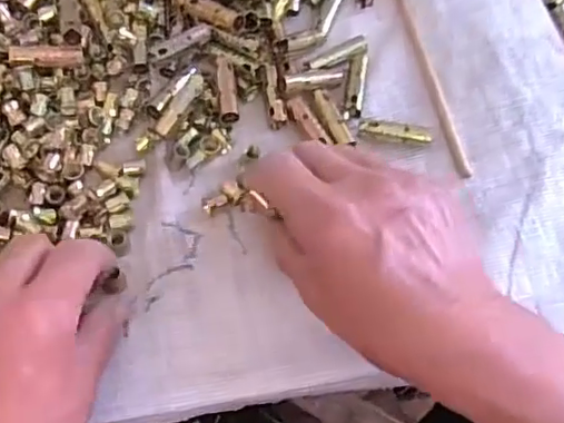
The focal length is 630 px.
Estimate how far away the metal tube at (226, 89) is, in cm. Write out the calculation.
Opposite edges: (221, 54), (230, 123)
True size ~ 3.9 cm
Size in pixels = sqrt((230 - 221)**2 + (123 - 54)**2) = 70 px
Depth = focal length * true size / size in pixels = 630 * 3.9 / 70 = 35.1 cm
